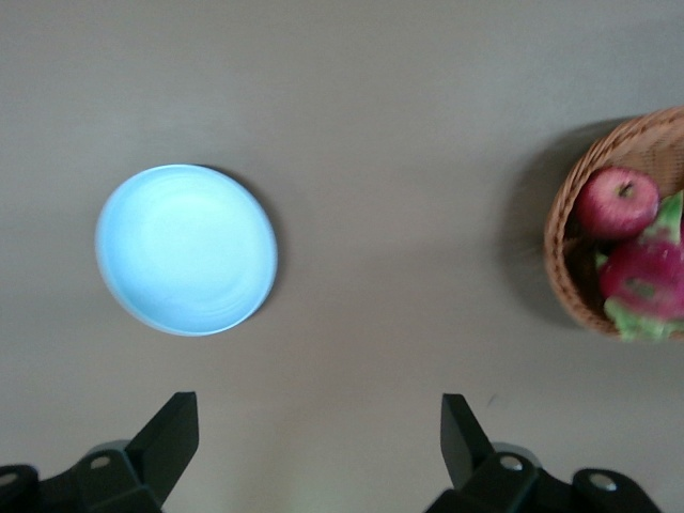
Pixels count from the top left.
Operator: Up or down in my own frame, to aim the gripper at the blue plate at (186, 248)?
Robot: up
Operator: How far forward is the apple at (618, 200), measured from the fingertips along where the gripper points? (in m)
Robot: 0.237
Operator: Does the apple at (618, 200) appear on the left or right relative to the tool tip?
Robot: right
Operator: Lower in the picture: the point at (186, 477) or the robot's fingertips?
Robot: the point at (186, 477)
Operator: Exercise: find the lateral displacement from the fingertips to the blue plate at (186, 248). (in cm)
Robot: 17.7 to the left
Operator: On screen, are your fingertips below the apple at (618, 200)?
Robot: yes
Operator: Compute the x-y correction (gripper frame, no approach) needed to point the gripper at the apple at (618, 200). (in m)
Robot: 0.270 to the right / 0.100 up
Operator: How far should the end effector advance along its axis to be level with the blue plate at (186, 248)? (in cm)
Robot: 32.7
